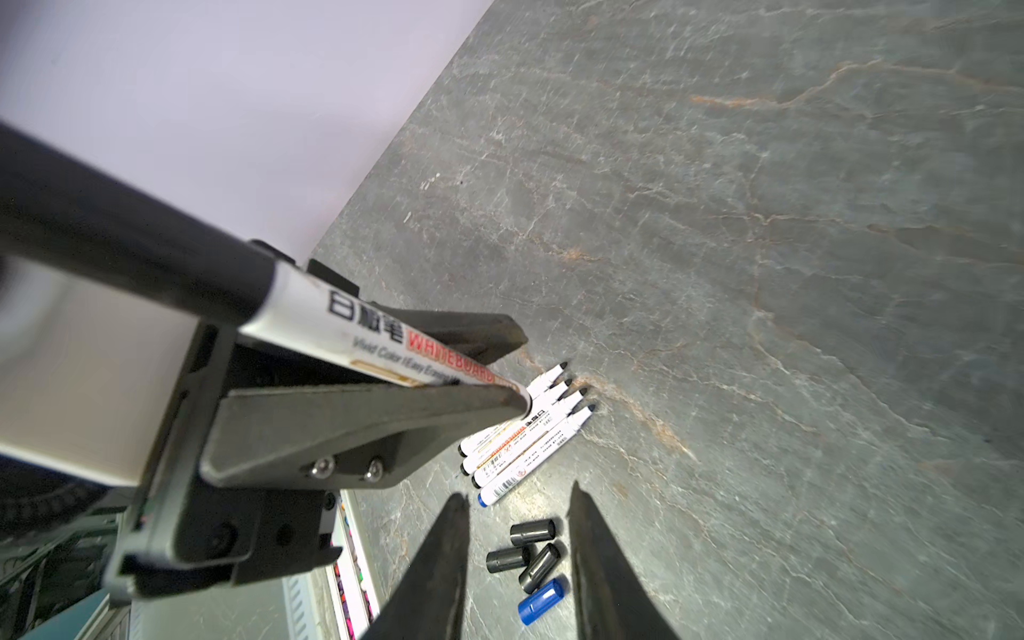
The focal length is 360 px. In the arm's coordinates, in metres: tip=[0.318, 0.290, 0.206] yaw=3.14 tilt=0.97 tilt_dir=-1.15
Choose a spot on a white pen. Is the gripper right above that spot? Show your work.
White pen: at (563, 432)
Spot straight below the gripper: (658, 482)
Gap right in the picture ≈ -0.064 m
Gap up in the picture ≈ 0.033 m
Picture right, in the arm's axes = (cos(yaw), sin(yaw)) = (cos(3.14), sin(3.14)) = (-1.000, 0.002)
Picture up, in the arm's axes = (-sin(yaw), cos(yaw)) = (-0.002, -1.000)
Move = gap right * picture right + gap up * picture up = -0.064 * (-1.000, 0.002) + 0.033 * (-0.002, -1.000) = (0.064, -0.033) m
New position = tip + move = (0.318, 0.290) + (0.064, -0.033) = (0.382, 0.257) m
Length of the move = sqrt(0.064^2 + (-0.033)^2) = 0.072 m
Lined up (within 0.02 m)? 0.072 >= 0.02, so no
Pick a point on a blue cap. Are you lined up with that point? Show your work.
Blue cap: at (549, 594)
Spot straight below the gripper: (658, 482)
Gap right in the picture ≈ -0.081 m
Gap up in the picture ≈ -0.068 m
Picture right, in the arm's axes = (cos(yaw), sin(yaw)) = (cos(3.14), sin(3.14)) = (-1.000, 0.002)
Picture up, in the arm's axes = (-sin(yaw), cos(yaw)) = (-0.002, -1.000)
Move = gap right * picture right + gap up * picture up = -0.081 * (-1.000, 0.002) + (-0.068) * (-0.002, -1.000) = (0.081, 0.068) m
New position = tip + move = (0.318, 0.290) + (0.081, 0.068) = (0.399, 0.358) m
Length of the move = sqrt(0.081^2 + 0.068^2) = 0.106 m
Lined up (within 0.02 m)? 0.106 >= 0.02, so no
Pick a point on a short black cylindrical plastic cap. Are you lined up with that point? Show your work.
Short black cylindrical plastic cap: at (549, 556)
Spot straight below the gripper: (658, 482)
Gap right in the picture ≈ -0.080 m
Gap up in the picture ≈ -0.047 m
Picture right, in the arm's axes = (cos(yaw), sin(yaw)) = (cos(3.14), sin(3.14)) = (-1.000, 0.002)
Picture up, in the arm's axes = (-sin(yaw), cos(yaw)) = (-0.002, -1.000)
Move = gap right * picture right + gap up * picture up = -0.080 * (-1.000, 0.002) + (-0.047) * (-0.002, -1.000) = (0.080, 0.047) m
New position = tip + move = (0.318, 0.290) + (0.080, 0.047) = (0.398, 0.337) m
Length of the move = sqrt(0.080^2 + 0.047^2) = 0.093 m
Lined up (within 0.02 m)? 0.093 >= 0.02, so no
